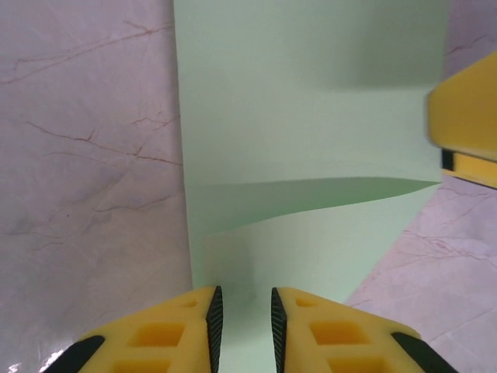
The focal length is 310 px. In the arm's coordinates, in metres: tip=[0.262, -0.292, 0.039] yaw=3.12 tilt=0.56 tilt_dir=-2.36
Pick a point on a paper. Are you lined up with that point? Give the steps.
Paper: at (309, 157)
Going straight down, the gripper lands at: (221, 278)
Error right in the picture ≈ 0.037 m
Error up in the picture ≈ 0.045 m
Picture right, in the arm's axes = (cos(yaw), sin(yaw)) = (cos(3.12), sin(3.12)) = (-1.000, 0.022)
Picture up, in the arm's axes = (-sin(yaw), cos(yaw)) = (-0.022, -1.000)
Move = error right * picture right + error up * picture up = 0.037 * (-1.000, 0.022) + 0.045 * (-0.022, -1.000) = (-0.038, -0.044) m
New position = tip + move = (0.262, -0.292) + (-0.038, -0.044) = (0.224, -0.336) m
Length of the move = sqrt((-0.038)^2 + (-0.044)^2) = 0.058 m
Lined up (within 0.02 m)? 0.058 >= 0.02, so no
